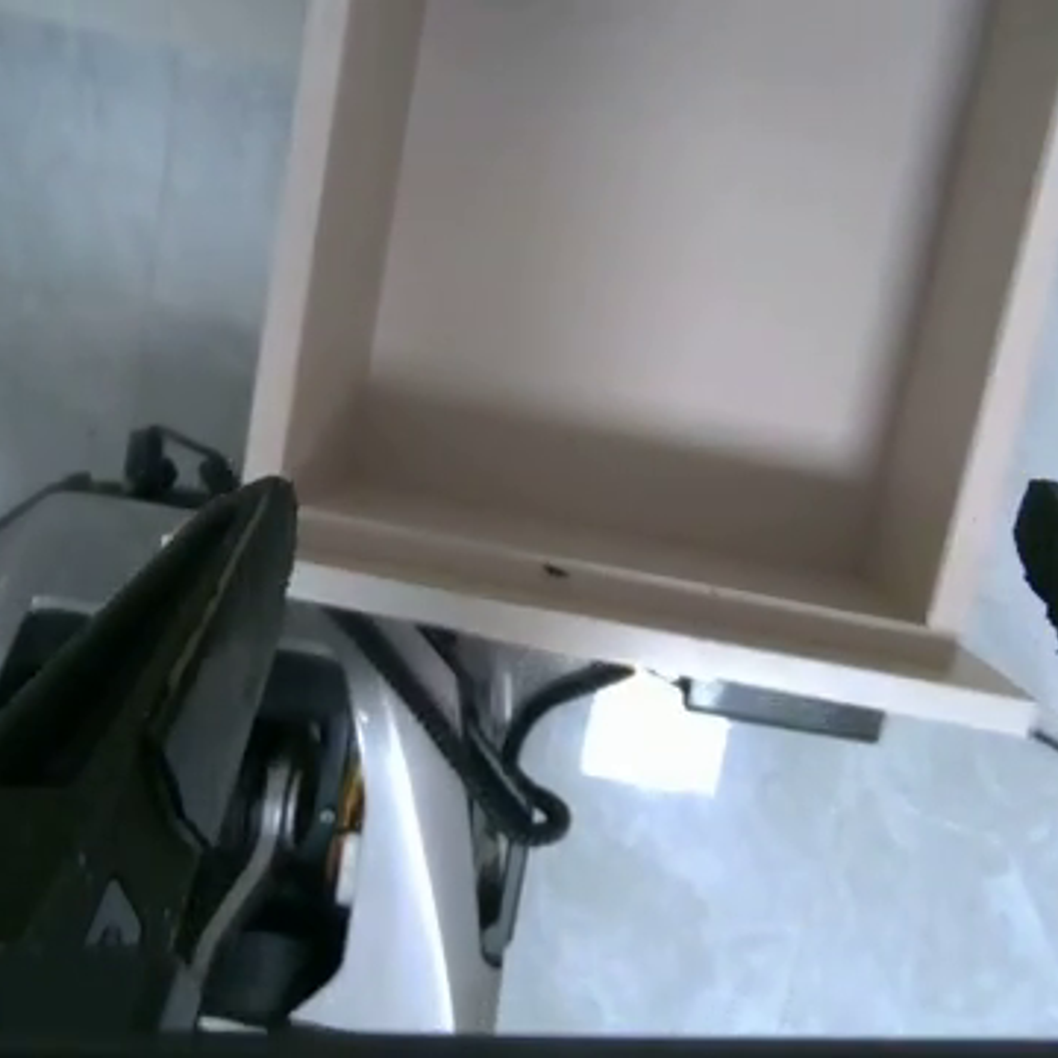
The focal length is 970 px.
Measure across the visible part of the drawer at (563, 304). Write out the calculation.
Physical size ≈ 35.6 cm
Opposite edges: (274, 269), (1030, 363)
Size in the image = √((1030 - 274)² + (363 - 269)²) = 762 px
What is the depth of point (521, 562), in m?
0.473
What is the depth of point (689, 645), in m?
0.436
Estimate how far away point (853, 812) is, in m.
1.040
